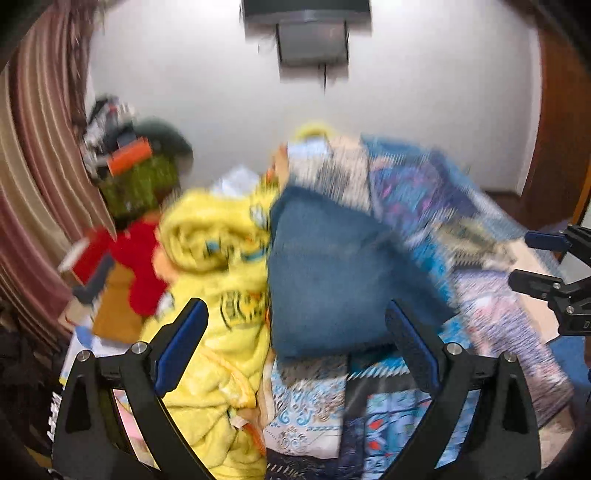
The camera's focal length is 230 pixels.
| true distance the folded blue denim garment at pixel [332, 266] to the surface at [181, 392] | 273 millimetres |
| the crumpled yellow fleece garment at pixel [218, 236] z-depth | 379 millimetres |
| lens-to-folded blue denim garment at pixel [332, 266] distance | 282 millimetres |
| line length the surface at [219, 141] to the crumpled yellow fleece garment at pixel [218, 236] | 1227 millimetres |
| camera range to the surface at [136, 370] | 55 millimetres |
| more distant of the surface at [219, 141] / the surface at [215, 61] | The surface at [219, 141] |
| distance from camera to the surface at [181, 392] | 227 millimetres |
| the surface at [410, 71] depth | 1009 millimetres |
